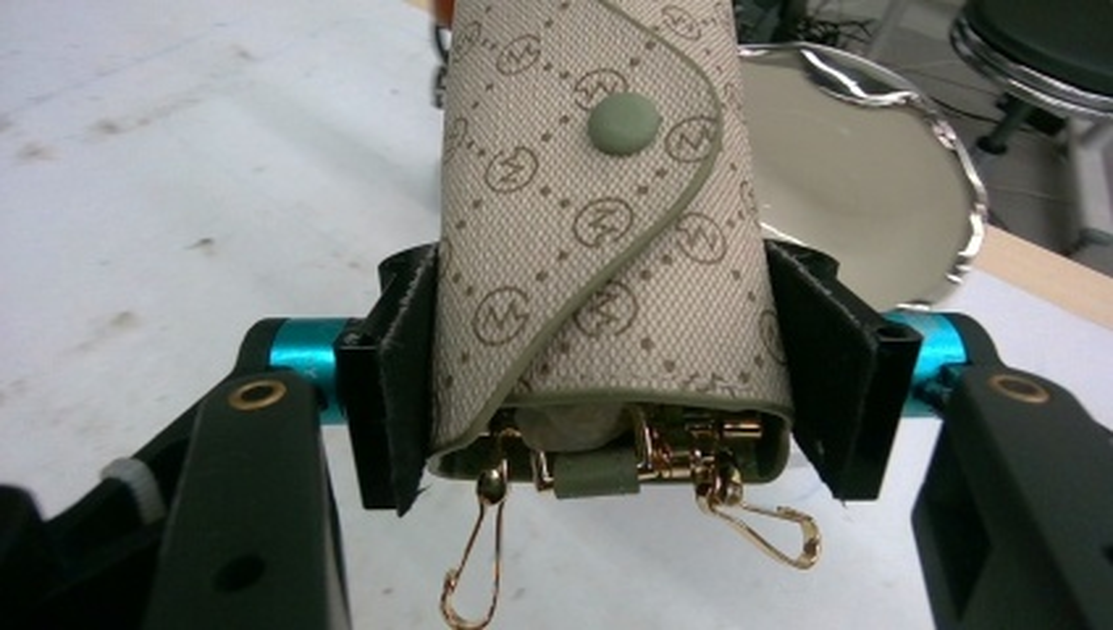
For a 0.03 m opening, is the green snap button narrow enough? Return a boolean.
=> True
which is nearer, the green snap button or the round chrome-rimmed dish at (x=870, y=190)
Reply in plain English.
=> The green snap button and the round chrome-rimmed dish at (x=870, y=190) differ in depth, and the closer of them is the green snap button.
